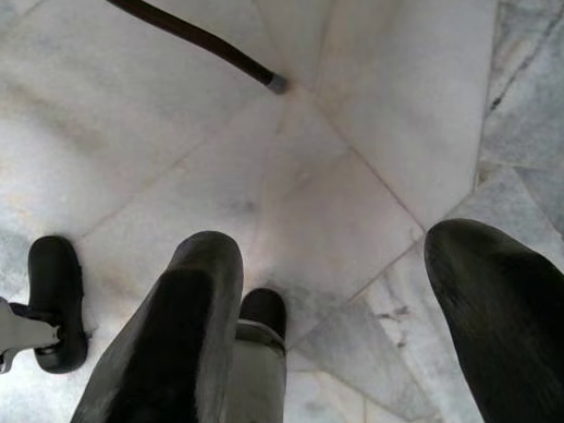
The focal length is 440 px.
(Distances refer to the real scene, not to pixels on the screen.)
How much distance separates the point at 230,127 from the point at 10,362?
1.348 feet

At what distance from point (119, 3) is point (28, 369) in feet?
1.727

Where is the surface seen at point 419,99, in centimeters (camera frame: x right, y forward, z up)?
(20.8, 66.7, 16.8)

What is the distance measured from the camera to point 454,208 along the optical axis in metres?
0.656

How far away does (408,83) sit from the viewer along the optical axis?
2.193 ft

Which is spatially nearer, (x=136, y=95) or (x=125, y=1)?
(x=125, y=1)

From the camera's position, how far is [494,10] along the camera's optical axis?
26.83 inches

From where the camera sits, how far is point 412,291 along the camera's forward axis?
64.4cm

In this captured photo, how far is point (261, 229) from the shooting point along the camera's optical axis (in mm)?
649

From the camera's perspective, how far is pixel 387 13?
0.675 m

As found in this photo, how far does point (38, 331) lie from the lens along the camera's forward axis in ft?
1.735

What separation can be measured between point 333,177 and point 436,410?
372mm

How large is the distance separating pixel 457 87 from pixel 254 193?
1.143 feet

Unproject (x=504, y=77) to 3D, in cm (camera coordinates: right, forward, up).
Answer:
(34.0, 67.5, 20.3)

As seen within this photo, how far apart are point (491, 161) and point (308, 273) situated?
1.059 feet

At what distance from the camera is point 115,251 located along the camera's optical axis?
2.126ft

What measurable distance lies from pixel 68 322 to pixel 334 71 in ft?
1.740

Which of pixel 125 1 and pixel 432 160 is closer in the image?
pixel 125 1

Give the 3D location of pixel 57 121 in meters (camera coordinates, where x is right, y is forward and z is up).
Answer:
(-0.341, 0.660, 0.136)

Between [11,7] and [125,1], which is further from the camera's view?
[11,7]

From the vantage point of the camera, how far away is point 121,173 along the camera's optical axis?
655 mm
